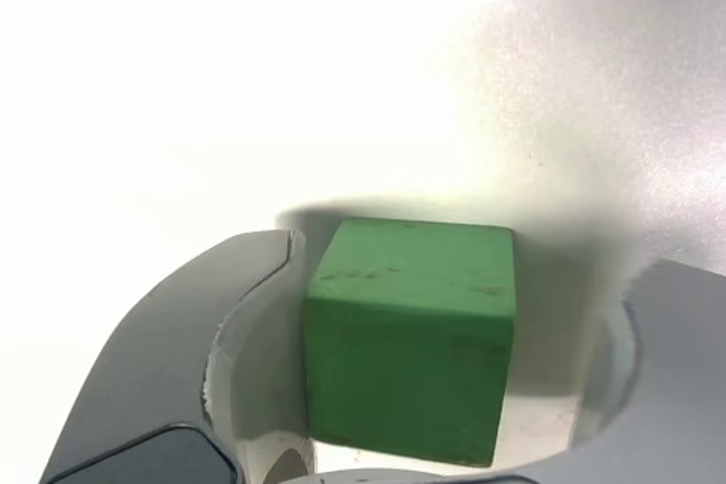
What gripper opening do I need for the green cube? -> 40 millimeters
Along the viewing direction, how far away is the green cube? -> 113 millimeters
